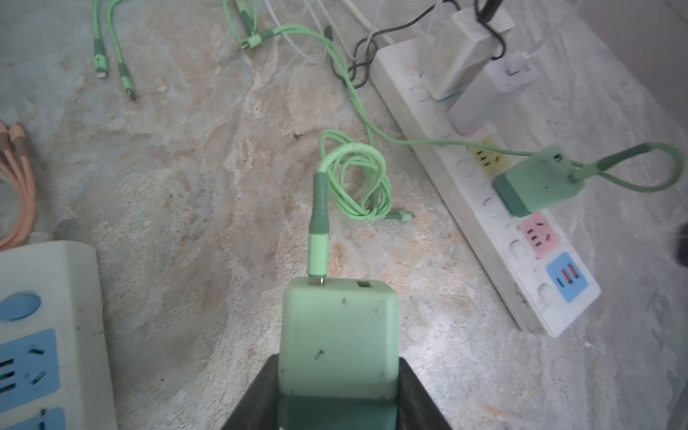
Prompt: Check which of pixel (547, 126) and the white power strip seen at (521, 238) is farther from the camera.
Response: pixel (547, 126)

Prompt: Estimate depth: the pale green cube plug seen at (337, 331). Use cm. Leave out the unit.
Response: 8

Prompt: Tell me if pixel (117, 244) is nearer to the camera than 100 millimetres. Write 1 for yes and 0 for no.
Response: 0

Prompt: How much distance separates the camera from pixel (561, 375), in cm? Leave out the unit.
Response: 23

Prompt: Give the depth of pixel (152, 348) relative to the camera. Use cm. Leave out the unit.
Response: 18

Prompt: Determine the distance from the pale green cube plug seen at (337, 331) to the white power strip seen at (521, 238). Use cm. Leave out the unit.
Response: 23

